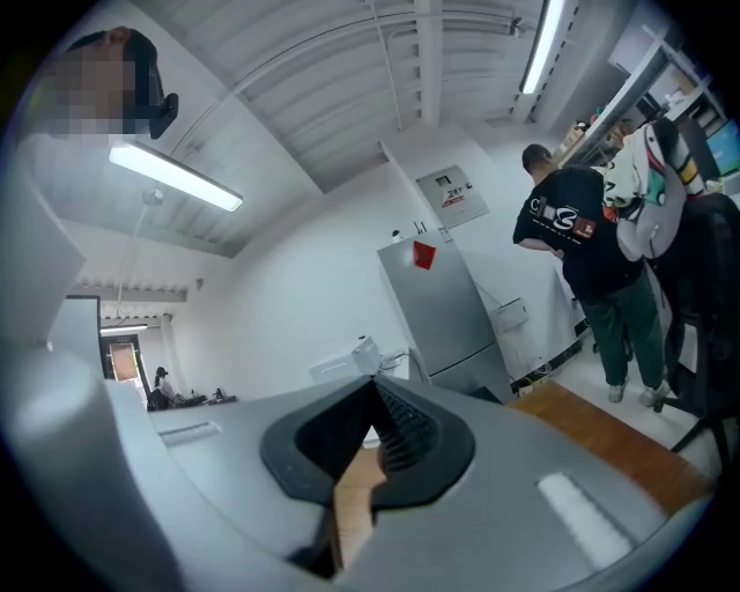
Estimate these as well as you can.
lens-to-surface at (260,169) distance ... 138 cm
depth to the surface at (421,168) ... 150 cm
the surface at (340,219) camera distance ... 180 cm
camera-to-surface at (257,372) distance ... 193 cm
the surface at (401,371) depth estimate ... 101 cm
